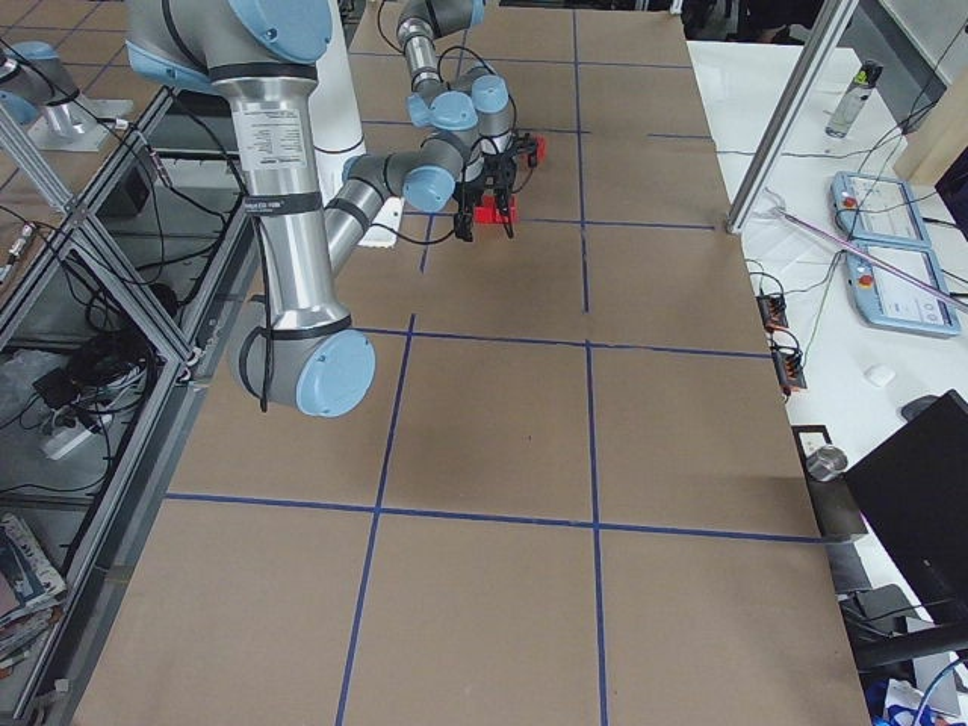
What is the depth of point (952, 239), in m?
1.581
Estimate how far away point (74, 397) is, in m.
1.954
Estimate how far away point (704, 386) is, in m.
1.178
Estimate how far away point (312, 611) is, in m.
0.926
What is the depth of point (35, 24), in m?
2.123
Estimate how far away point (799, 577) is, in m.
0.956
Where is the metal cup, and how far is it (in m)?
(826, 462), 1.089 m
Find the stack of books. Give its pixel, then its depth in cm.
(32, 593), 152.5 cm
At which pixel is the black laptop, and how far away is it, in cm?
(912, 493), 85.8 cm
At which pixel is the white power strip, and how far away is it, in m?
(70, 437), 1.889 m
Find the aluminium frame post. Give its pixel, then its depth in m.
(817, 55), 1.064 m
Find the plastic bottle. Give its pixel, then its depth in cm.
(862, 83), 174.4 cm
